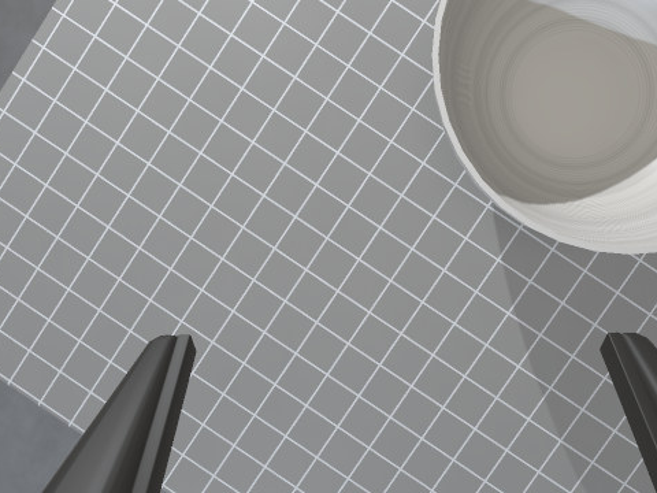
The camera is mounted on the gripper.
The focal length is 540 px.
The z-distance from the camera to the bowl @ [623, 112] is 32.5 centimeters.
The camera's distance to the spot at [422, 151] comes out to 34.3 centimeters.
The spot at [74, 322] has a depth from the camera of 37.1 centimeters.
The range from the camera to the spot at [2, 122] is 37.1 centimeters.
The spot at [74, 322] and the spot at [422, 151] sit about 25.5 centimeters from each other.
The spot at [132, 351] sits 36.7 centimeters from the camera.
Relative to the camera, the spot at [263, 275] sits at a depth of 35.6 centimeters.
